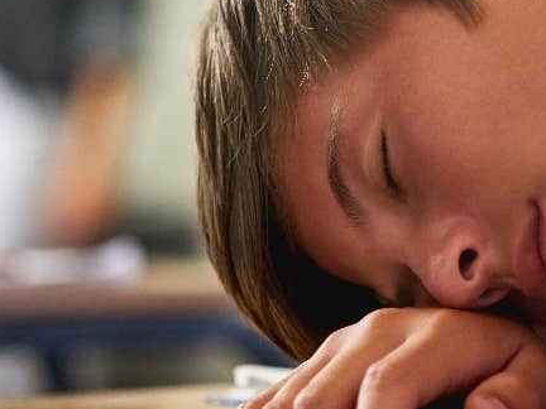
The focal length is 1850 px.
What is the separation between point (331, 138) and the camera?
0.75 meters

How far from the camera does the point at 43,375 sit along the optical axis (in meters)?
2.41

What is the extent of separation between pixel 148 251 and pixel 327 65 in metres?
3.06

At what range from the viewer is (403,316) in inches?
28.6

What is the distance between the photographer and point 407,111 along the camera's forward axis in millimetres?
729

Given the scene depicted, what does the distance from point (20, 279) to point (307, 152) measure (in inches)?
48.8

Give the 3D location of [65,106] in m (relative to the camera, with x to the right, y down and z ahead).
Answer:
(-0.41, -0.19, 3.67)

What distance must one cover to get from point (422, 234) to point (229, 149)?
0.35 ft

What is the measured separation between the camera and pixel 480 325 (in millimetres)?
724

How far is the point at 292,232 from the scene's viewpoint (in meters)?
0.82

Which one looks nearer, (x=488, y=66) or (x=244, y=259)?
(x=488, y=66)

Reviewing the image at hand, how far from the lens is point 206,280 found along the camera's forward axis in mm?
2139

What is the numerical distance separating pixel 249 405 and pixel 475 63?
158mm

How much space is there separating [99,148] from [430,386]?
3040mm

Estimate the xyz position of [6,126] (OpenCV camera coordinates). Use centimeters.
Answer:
(-52, -15, 361)

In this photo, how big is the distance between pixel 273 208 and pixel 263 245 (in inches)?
0.8

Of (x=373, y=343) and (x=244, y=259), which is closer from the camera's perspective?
(x=373, y=343)

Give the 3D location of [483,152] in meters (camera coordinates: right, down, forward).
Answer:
(0.08, -0.02, 0.72)

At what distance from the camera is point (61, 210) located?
366cm

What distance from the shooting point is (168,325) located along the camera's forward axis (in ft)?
6.14
